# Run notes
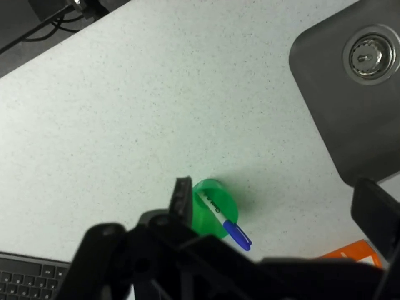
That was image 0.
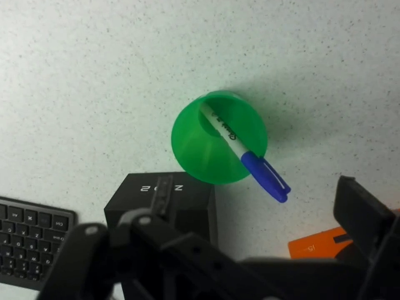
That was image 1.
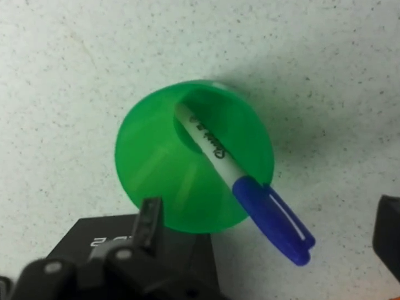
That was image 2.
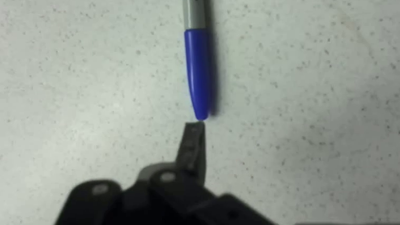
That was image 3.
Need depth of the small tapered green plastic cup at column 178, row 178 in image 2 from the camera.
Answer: ~245 millimetres.
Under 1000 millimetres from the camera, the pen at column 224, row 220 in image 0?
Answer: Yes.
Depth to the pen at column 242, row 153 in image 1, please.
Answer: ~248 millimetres.
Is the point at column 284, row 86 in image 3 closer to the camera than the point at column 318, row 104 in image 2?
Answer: Yes.
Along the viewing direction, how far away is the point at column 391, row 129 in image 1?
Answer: ~312 millimetres.
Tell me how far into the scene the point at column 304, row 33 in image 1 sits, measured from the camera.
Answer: ~285 millimetres.
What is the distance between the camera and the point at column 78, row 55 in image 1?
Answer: ~313 millimetres.
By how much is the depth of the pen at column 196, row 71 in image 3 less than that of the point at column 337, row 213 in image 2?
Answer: 65 millimetres.
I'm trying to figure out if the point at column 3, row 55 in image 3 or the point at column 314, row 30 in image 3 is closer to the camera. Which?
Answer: The point at column 314, row 30 in image 3.
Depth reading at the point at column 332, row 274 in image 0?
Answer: ~89 millimetres.
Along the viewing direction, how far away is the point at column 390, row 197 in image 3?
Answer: ~188 millimetres.
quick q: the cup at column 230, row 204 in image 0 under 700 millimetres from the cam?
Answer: Yes.
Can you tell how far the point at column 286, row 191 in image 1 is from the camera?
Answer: ~222 millimetres.
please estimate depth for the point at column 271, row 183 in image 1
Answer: ~224 millimetres.
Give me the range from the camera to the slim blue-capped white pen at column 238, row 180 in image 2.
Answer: ~190 millimetres.
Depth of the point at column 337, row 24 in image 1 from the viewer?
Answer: ~280 millimetres.
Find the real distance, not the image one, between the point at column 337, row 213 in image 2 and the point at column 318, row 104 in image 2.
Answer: ~79 millimetres.
